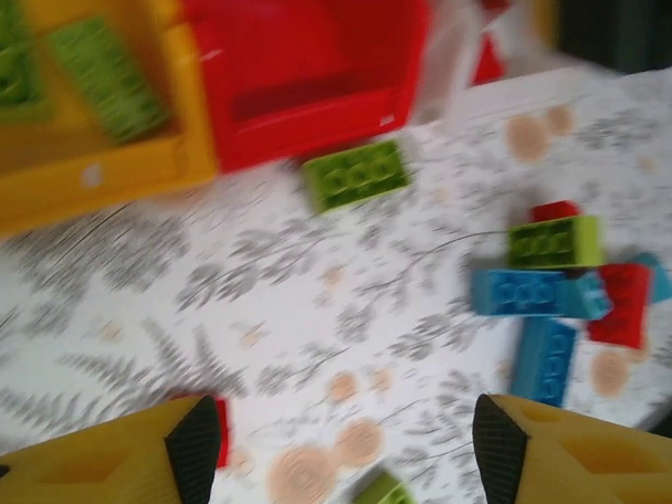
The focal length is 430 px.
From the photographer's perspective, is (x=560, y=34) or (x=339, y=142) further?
(x=339, y=142)

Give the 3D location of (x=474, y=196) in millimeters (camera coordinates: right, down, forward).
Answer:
(101, -41, 314)

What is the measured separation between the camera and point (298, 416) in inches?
10.13

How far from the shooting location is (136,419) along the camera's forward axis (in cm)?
7.8

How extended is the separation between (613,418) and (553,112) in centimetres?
25.4

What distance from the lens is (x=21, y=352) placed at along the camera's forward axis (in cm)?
21.3

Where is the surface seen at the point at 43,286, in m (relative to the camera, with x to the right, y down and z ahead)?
(-0.150, 0.018, 0.218)

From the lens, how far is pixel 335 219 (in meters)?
0.276

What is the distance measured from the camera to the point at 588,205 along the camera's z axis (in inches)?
13.91

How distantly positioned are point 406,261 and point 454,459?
14.0 cm

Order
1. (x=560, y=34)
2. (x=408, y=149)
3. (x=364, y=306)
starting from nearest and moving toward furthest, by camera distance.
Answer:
(x=560, y=34)
(x=364, y=306)
(x=408, y=149)

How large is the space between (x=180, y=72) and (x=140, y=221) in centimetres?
9.3

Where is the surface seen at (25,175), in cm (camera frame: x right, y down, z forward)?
(-13.1, -3.2, 18.1)

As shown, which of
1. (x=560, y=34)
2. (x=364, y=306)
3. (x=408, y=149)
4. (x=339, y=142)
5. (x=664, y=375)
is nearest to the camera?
(x=560, y=34)

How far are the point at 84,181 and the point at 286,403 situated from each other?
0.528 ft

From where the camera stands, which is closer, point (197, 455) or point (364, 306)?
point (197, 455)

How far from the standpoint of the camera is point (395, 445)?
27.7 cm

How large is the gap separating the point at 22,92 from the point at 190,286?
0.122m

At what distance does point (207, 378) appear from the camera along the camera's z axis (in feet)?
0.792

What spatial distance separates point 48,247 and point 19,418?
0.086 m

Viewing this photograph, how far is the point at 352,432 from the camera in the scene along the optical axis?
0.879 ft

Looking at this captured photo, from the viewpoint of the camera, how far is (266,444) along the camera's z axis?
249 mm

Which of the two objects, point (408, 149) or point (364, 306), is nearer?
point (364, 306)
